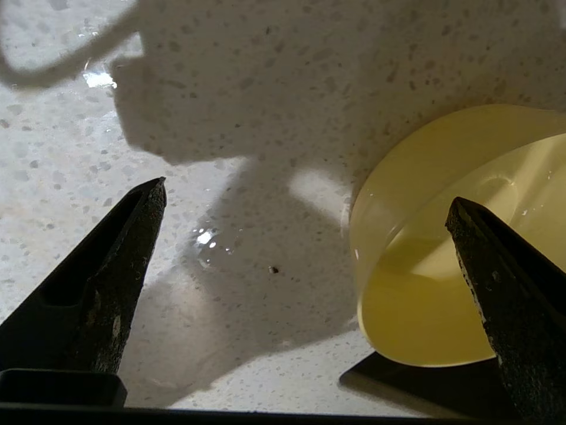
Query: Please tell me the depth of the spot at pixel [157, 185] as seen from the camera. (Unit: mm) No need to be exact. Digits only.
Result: 112
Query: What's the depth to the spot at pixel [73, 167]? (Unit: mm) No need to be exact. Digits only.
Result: 141
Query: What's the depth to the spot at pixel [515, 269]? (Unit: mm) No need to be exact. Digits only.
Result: 85
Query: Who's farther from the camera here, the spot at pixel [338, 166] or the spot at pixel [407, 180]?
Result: spot at pixel [338, 166]
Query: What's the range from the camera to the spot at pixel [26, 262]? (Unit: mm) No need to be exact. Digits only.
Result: 161
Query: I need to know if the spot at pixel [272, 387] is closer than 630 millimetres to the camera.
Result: yes
